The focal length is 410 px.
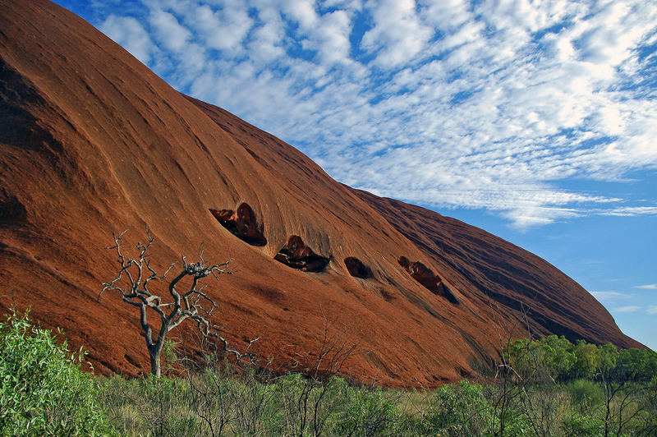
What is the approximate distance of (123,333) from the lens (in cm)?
1323

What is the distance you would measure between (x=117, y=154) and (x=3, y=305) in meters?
11.1

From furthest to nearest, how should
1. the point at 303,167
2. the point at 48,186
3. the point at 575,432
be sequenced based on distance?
the point at 303,167 → the point at 48,186 → the point at 575,432

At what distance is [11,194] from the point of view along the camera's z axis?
1500 cm

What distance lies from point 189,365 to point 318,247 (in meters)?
17.5

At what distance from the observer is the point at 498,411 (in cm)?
664

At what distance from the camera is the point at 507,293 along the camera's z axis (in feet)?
180

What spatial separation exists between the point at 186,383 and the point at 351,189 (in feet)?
177

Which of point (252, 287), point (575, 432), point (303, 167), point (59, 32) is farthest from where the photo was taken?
point (303, 167)

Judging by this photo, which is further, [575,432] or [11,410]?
[575,432]

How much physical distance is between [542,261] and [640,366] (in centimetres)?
3374

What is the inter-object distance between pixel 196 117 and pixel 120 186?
14.4m

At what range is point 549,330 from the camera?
49844mm

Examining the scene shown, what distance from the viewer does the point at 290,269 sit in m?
25.4

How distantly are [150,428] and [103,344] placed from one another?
8.10 meters

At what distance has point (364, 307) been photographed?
2514 centimetres

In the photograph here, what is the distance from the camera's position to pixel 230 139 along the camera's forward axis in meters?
34.3

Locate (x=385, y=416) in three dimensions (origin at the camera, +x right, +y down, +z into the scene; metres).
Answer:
(0.87, 3.03, 6.32)

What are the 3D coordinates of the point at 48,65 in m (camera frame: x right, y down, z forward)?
(-14.41, -7.87, 21.23)

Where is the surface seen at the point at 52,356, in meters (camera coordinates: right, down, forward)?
(-2.74, 1.36, 4.10)

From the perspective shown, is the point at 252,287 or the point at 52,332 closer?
the point at 52,332

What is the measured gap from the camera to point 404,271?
124ft
